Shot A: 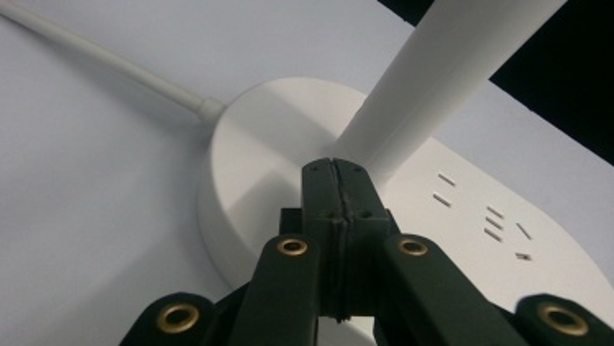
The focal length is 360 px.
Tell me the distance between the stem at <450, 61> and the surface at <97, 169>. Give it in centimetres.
12.3

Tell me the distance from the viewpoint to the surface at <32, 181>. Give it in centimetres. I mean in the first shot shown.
11.9

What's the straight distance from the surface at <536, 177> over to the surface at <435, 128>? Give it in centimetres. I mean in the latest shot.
17.4

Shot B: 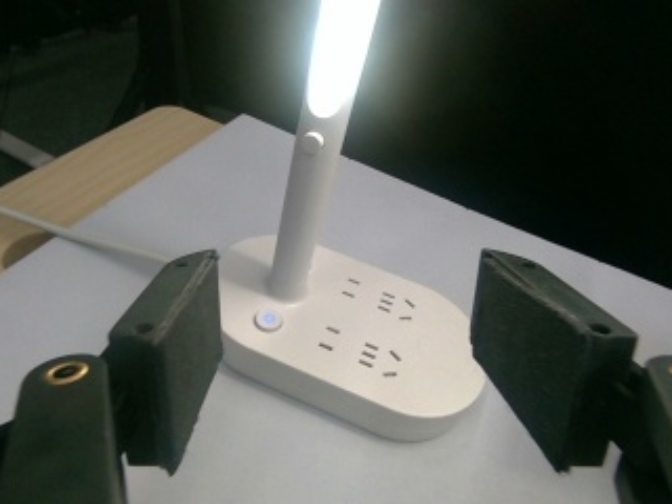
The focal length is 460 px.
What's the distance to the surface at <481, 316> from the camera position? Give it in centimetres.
10.3

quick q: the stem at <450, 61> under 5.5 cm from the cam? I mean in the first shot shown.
No

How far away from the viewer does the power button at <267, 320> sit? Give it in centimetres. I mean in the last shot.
26.2

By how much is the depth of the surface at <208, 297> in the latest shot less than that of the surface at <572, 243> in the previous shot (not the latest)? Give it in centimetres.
6.3

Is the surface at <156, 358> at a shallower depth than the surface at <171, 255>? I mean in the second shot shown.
Yes

